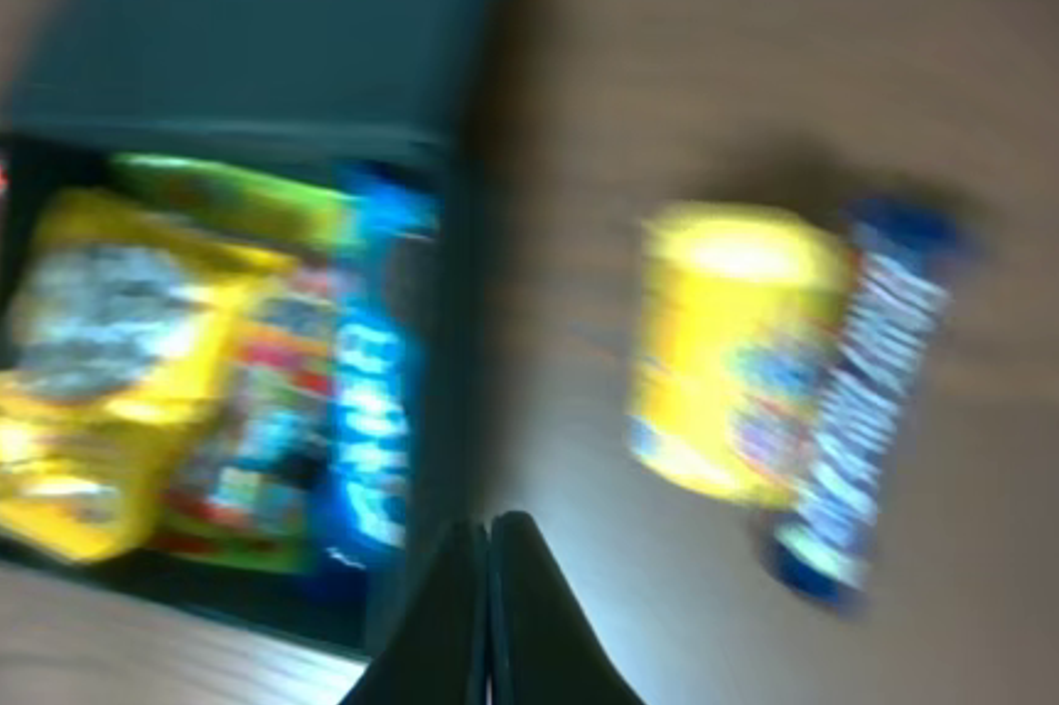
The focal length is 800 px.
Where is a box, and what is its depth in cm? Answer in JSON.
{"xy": [264, 40], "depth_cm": 30.9}
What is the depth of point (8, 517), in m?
0.320
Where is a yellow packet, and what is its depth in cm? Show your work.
Position in the image: (136, 296)
Endpoints: (109, 414), (174, 224)
Apparent size = √((174 − 109)² + (414 − 224)²) = 201 px
Actual size ≈ 8.5 cm
Distance from the camera = focal length × actual size / apparent size = 800 × 8.5 / 201 = 33.8 cm
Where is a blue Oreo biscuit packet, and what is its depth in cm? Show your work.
Position in the image: (907, 237)
Endpoints: (816, 600), (915, 204)
Apparent size = √((915 − 816)² + (600 − 204)²) = 408 px
Actual size ≈ 14.3 cm
Distance from the camera = focal length × actual size / apparent size = 800 × 14.3 / 408 = 28.0 cm
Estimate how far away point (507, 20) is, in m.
0.341
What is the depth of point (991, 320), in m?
0.284
